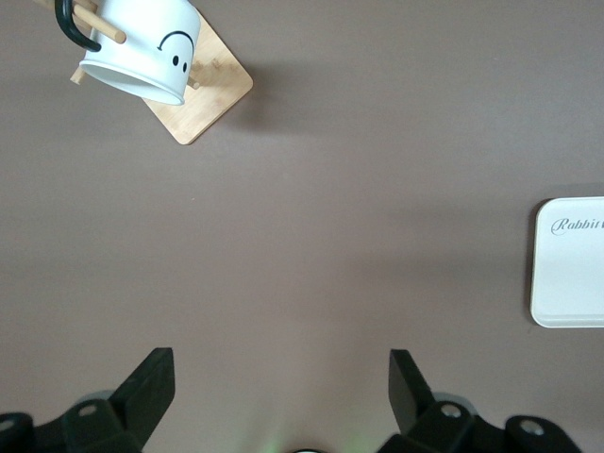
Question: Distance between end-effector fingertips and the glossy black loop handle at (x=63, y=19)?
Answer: approx. 318 millimetres

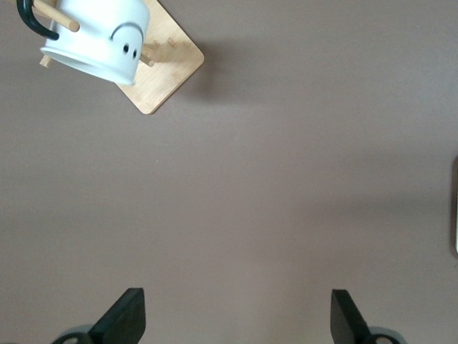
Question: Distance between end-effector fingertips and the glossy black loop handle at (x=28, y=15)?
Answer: approx. 318 millimetres

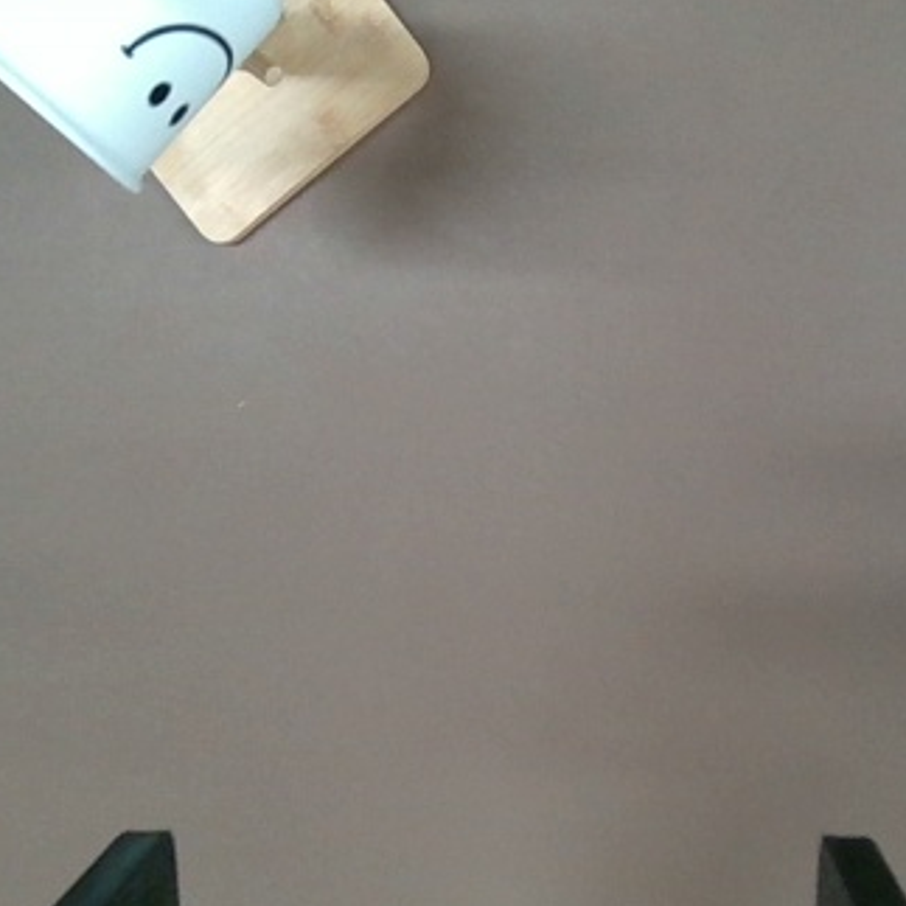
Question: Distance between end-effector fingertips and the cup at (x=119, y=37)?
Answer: approx. 280 millimetres

